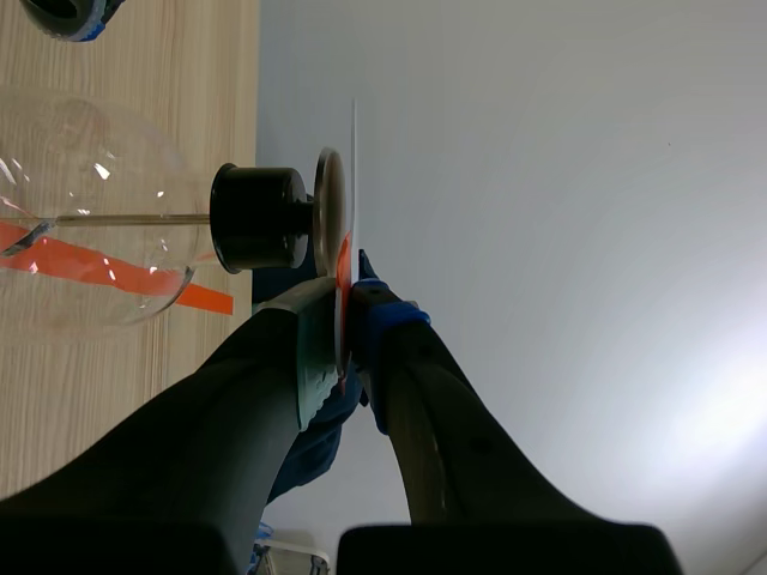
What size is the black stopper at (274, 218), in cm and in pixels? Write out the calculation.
Physical size ≈ 3.3 cm
Edges: (210, 218), (312, 218)
Apparent size = 312 - 210 = 102 px
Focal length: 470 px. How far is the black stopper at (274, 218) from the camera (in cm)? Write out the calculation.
Depth = focal length · physical size / apparent size = 470 · 3.3 / 102 = 15.2 cm
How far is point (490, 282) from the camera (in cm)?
115.4
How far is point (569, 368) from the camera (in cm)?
131.5
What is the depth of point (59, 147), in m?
0.242
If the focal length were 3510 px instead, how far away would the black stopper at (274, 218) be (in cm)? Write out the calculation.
Depth = focal length · physical size / apparent size = 3510 · 3.3 / 102 = 113.6 cm
